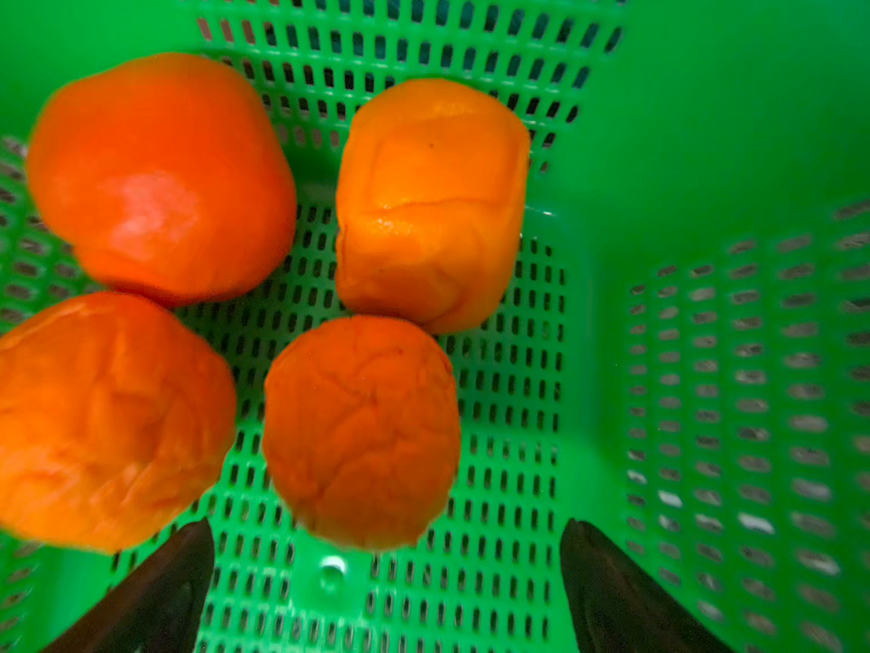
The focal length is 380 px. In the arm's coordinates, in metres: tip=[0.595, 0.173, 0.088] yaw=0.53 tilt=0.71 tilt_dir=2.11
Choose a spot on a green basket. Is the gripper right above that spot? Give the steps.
Green basket: at (730, 147)
Going straight down, the gripper lands at: (386, 538)
Error right in the picture ≈ 0.097 m
Error up in the picture ≈ 0.098 m
Picture right, in the arm's axes = (cos(yaw), sin(yaw)) = (cos(0.53), sin(0.53)) = (0.863, 0.506)
Picture up, in the arm's axes = (-sin(yaw), cos(yaw)) = (-0.506, 0.863)
Move = error right * picture right + error up * picture up = 0.097 * (0.863, 0.506) + 0.098 * (-0.506, 0.863) = (0.034, 0.134) m
Goal = tip + move = (0.595, 0.173) + (0.034, 0.134) = (0.629, 0.307) m
Length of the move = sqrt(0.034^2 + 0.134^2) = 0.138 m
Lined up (within 0.02 m)? 0.138 >= 0.02, so no
